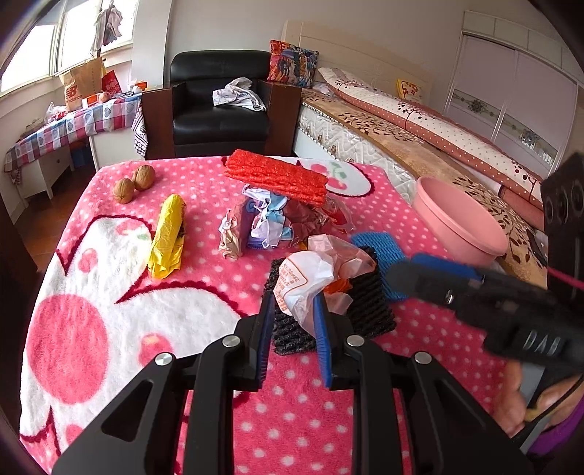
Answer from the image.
In this image, the depth of the yellow bag located at <168, 238> is roughly 18.0 cm.
From the lens, the bench located at <109, 292> is about 14.7 cm away.
Of point <234, 270> and point <470, 217>, the one with the larger depth is point <470, 217>.
From the viewpoint, point <123, 350> is farther than point <426, 360> by approximately 5.6 cm.
Between point <381, 235> and point <231, 258>, the greater distance from the camera belongs to point <381, 235>.
Measured from the camera, point <136, 282> is 16.3 cm away.
Straight-line distance, the bench located at <109, 292> to point <231, 258>: 12.5 cm.
